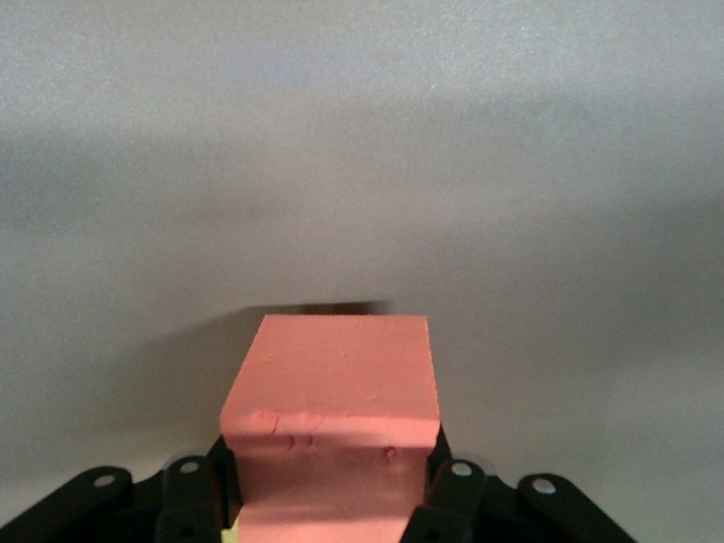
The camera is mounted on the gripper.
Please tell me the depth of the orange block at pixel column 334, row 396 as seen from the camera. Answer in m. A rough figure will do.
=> Looks like 0.13 m.
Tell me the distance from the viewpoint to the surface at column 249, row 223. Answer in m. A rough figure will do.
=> Estimated at 0.17 m.
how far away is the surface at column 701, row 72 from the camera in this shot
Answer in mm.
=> About 179 mm.
